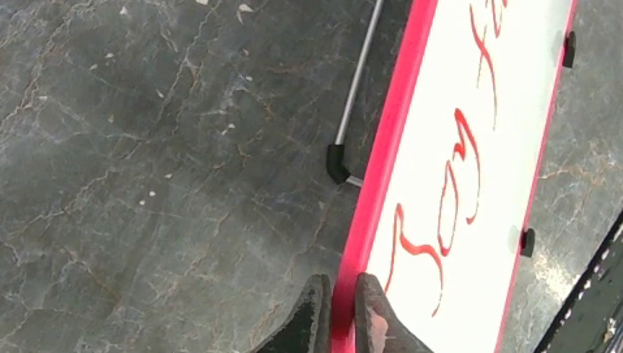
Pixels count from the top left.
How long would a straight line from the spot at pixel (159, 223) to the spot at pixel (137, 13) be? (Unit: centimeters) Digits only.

11.6

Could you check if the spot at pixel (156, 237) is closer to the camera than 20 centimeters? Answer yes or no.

No

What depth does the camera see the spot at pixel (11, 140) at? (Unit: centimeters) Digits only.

29.3

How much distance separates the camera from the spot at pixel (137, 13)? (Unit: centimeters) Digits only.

32.4

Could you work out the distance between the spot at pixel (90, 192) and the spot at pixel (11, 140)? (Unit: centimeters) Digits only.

4.4

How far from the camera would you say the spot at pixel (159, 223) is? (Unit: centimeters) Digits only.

31.8

